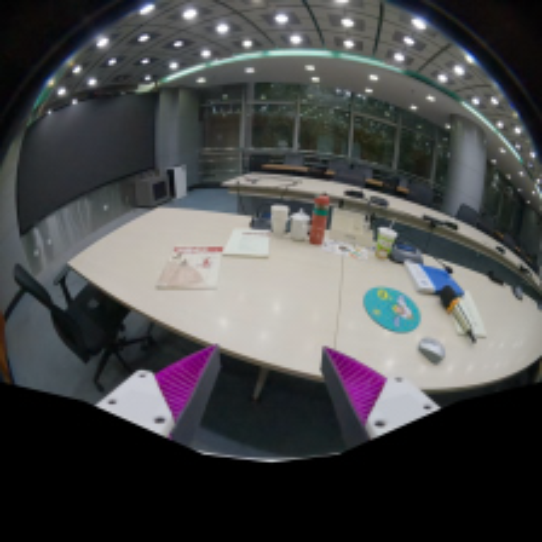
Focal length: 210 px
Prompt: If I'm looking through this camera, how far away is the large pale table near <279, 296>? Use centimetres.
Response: Roughly 64.4 cm

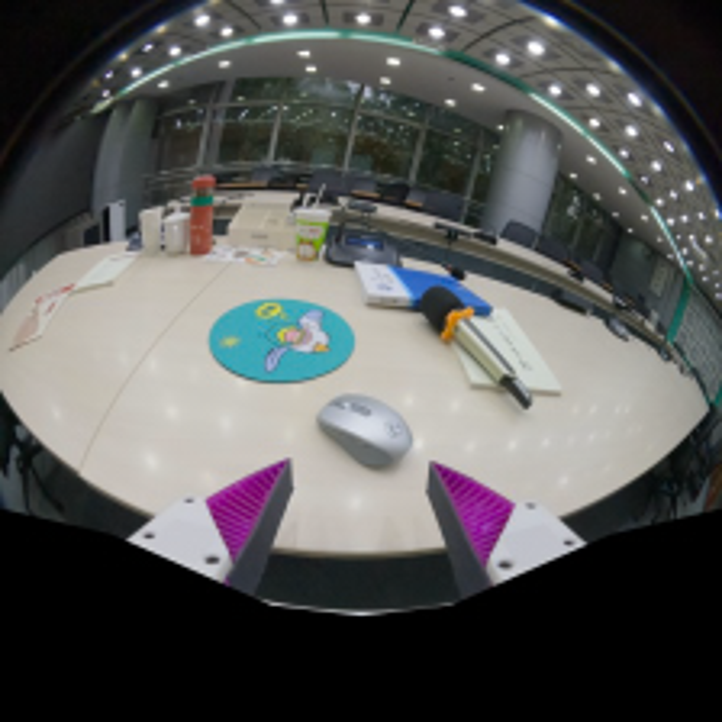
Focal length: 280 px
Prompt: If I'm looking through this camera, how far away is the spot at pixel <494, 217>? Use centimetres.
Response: Roughly 340.7 cm

